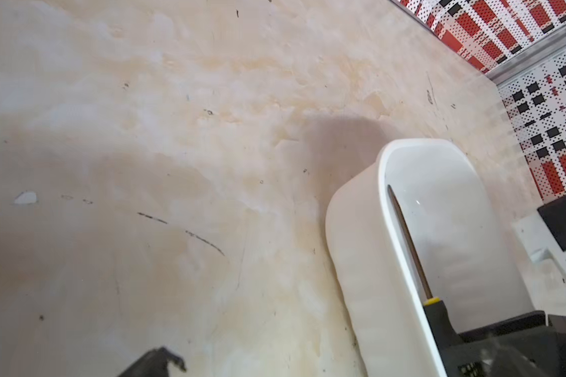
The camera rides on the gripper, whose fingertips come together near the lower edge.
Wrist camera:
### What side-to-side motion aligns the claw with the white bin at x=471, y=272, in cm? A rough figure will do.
13 centimetres to the right

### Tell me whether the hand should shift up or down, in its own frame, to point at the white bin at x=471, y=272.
down

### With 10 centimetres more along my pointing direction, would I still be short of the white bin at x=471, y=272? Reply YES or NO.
YES

